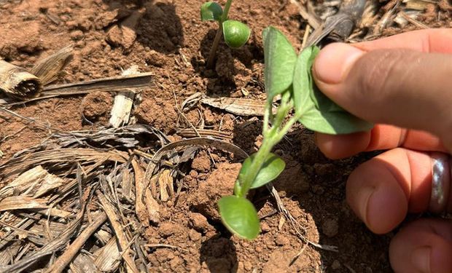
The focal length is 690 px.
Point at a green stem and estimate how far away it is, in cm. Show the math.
Pixel: (267, 140)
Edge pixels: (240, 196), (289, 95)
Size in pixels = sqrt((289 - 240)^2 + (196 - 95)^2) = 112 px
Real size: about 3.6 cm
Depth = focal length * real size / size in pixels = 690 * 3.6 / 112 = 22.2 cm
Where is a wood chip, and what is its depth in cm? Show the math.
Pixel: (237, 105)
Edge pixels: (201, 100), (274, 111)
Size in pixels = sqrt((274 - 201)^2 + (111 - 100)^2) = 74 px
Real size: about 3.0 cm
Depth = focal length * real size / size in pixels = 690 * 3.0 / 74 = 28.0 cm
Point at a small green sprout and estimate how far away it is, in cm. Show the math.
Pixel: (275, 129)
Edge pixels: (238, 235), (314, 47)
Size in pixels = sqrt((314 - 238)^2 + (235 - 47)^2) = 203 px
Real size: about 6.6 cm
Depth = focal length * real size / size in pixels = 690 * 6.6 / 203 = 22.4 cm
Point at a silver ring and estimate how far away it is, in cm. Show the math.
Pixel: (439, 182)
Edge pixels: (438, 212), (441, 153)
Size in pixels = sqrt((441 - 438)^2 + (212 - 153)^2) = 59 px
Real size: about 2.2 cm
Depth = focal length * real size / size in pixels = 690 * 2.2 / 59 = 25.7 cm
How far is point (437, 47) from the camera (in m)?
0.263
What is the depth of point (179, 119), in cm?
27.2
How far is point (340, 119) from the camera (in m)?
0.225
